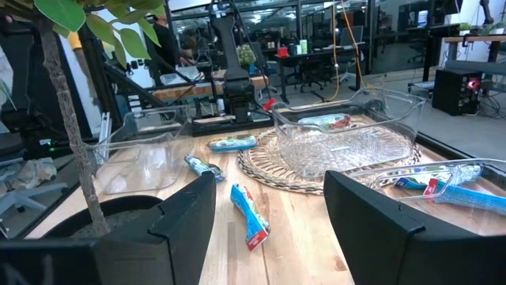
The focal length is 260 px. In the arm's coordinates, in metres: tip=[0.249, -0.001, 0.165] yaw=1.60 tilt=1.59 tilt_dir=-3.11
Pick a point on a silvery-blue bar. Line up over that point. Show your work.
Silvery-blue bar: at (251, 215)
Spot straight below the gripper: below the image
Gap right in the image ≈ -0.035 m
Gap up in the image ≈ 0.192 m
Image right, in the arm's axes = (cos(yaw), sin(yaw)) = (cos(1.60), sin(1.60)) = (-0.029, 1.000)
Image up, in the arm's axes = (-sin(yaw), cos(yaw)) = (-1.000, -0.029)
Move = gap right · image right + gap up · image up = -0.035 · (-0.029, 1.000) + 0.192 · (-1.000, -0.029) = (-0.191, -0.041) m
Goal = tip + move = (0.249, -0.001) + (-0.191, -0.041) = (0.058, -0.042) m
Distance to move = √((-0.191)² + (-0.041)²) = 0.195 m
Lined up to begin with (within 0.02 m)? 0.195 ≥ 0.02, so no
